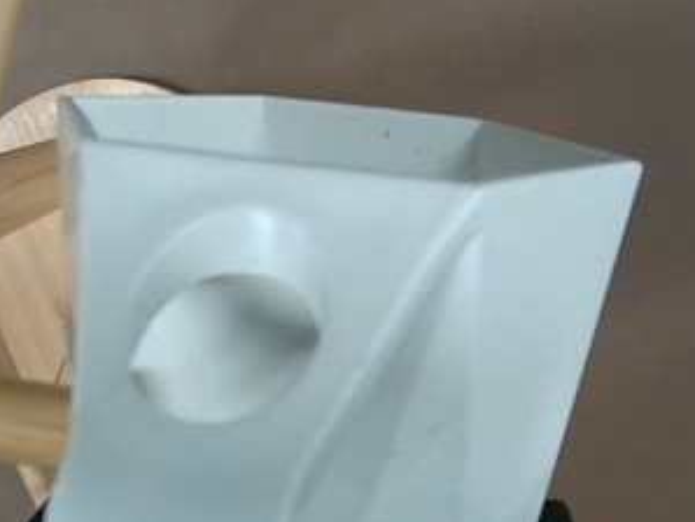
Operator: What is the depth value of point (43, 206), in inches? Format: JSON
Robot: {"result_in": 11.7}
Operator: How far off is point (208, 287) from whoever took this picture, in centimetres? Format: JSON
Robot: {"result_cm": 10.3}
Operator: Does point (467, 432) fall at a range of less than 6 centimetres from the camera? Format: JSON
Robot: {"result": false}
